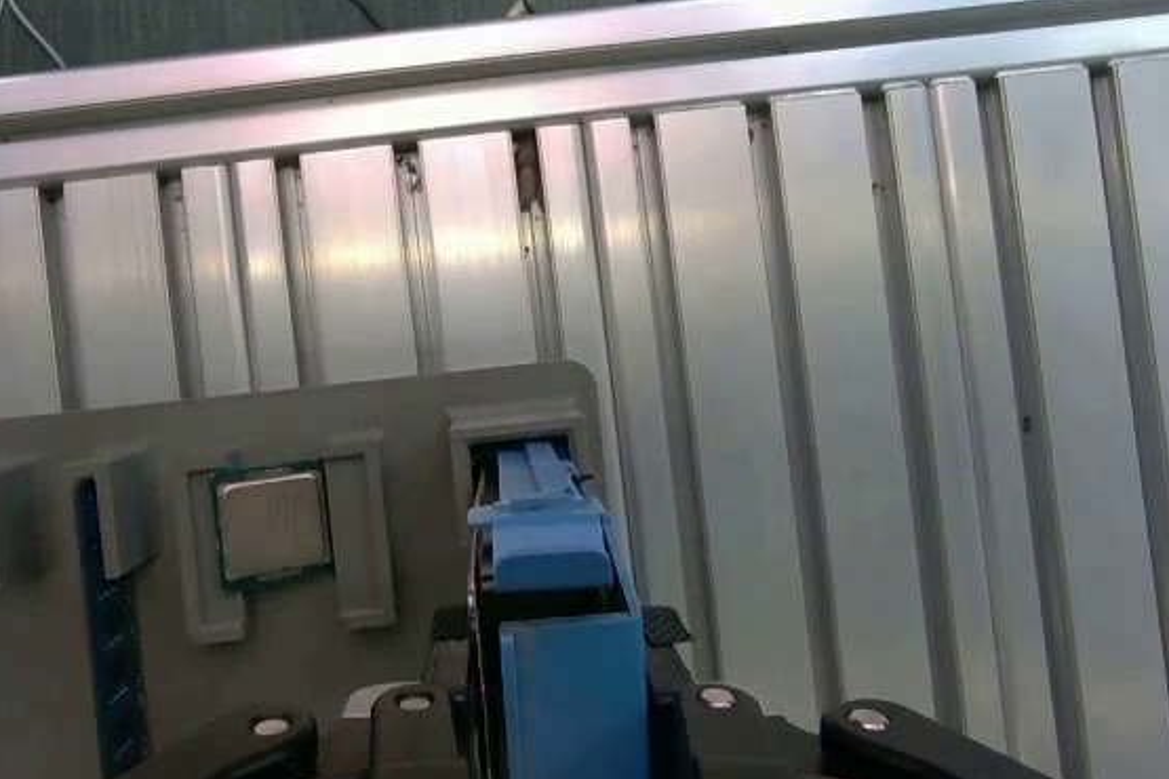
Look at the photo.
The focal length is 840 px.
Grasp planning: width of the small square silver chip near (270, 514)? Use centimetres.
3.2 cm.
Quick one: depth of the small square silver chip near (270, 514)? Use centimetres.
25.7 cm.
